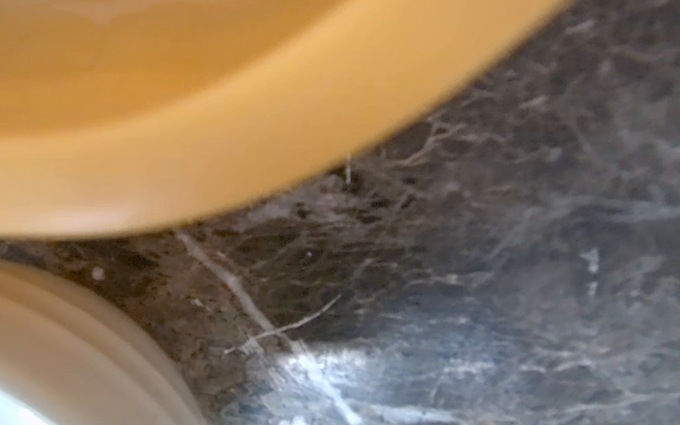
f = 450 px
### Tell me how far into the scene the surface at (156, 16) sits, measured from the camera. Use inches.
about 3.5 inches

### Say how far the surface at (643, 183) is from the surface at (220, 352). Use inches.
about 3.9 inches

### What is the distance between the camera and the surface at (643, 183)? Use inches.
about 4.2 inches

### Give the depth of the surface at (151, 253) relative to the camera. Use inches.
about 4.3 inches

### distance from camera to the surface at (432, 421)? Use inches.
about 4.8 inches

### Give me the depth of the surface at (220, 352). Use inches.
about 4.6 inches

